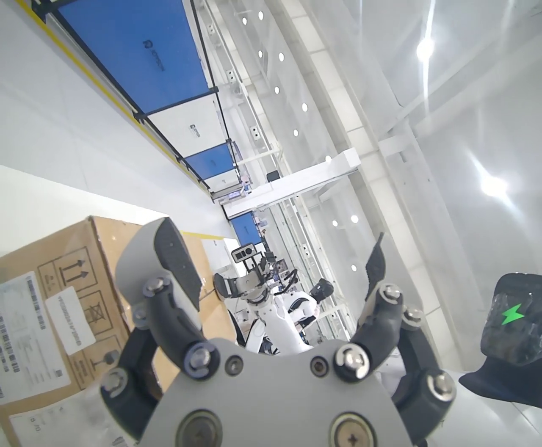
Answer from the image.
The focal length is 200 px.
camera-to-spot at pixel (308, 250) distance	6.53 metres.
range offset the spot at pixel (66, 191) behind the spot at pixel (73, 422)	0.19 metres.
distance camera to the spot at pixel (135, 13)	1.50 metres.
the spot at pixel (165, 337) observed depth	0.06 metres.
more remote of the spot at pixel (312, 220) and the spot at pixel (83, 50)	The spot at pixel (312, 220).
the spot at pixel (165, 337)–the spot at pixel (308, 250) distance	6.61 metres.
